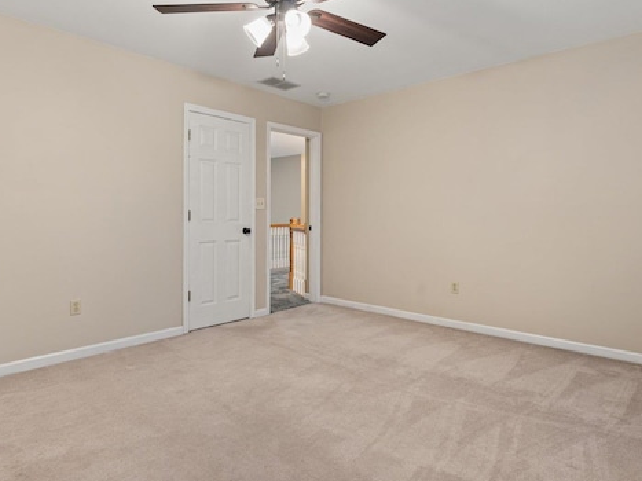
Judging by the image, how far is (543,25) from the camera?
308 cm

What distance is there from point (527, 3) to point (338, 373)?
2795 millimetres

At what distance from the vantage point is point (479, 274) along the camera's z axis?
4132 mm

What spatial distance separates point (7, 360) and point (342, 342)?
255 cm

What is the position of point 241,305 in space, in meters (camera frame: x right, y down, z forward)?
(-0.86, 0.69, 4.48)

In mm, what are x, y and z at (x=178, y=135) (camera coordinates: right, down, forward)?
(-1344, -988, 3830)

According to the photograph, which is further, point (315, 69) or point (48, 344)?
point (315, 69)

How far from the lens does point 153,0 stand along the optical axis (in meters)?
2.63

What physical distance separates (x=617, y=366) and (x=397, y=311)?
78.0 inches

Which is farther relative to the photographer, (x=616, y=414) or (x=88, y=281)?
(x=88, y=281)

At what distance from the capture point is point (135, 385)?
9.03ft

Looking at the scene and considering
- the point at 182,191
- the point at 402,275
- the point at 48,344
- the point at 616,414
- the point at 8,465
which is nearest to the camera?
the point at 8,465

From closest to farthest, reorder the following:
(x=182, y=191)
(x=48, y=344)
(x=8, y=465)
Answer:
(x=8, y=465) < (x=48, y=344) < (x=182, y=191)

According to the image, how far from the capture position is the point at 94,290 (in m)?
3.33

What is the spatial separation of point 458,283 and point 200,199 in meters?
2.69

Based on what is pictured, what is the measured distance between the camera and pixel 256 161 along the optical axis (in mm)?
4520

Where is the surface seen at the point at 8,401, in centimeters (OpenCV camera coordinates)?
(-187, 97, 247)

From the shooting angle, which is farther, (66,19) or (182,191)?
(182,191)

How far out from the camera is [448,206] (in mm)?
4300

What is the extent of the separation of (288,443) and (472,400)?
120cm

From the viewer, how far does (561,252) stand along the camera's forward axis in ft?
12.0

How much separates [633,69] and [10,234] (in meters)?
4.76

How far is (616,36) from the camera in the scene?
3.27m
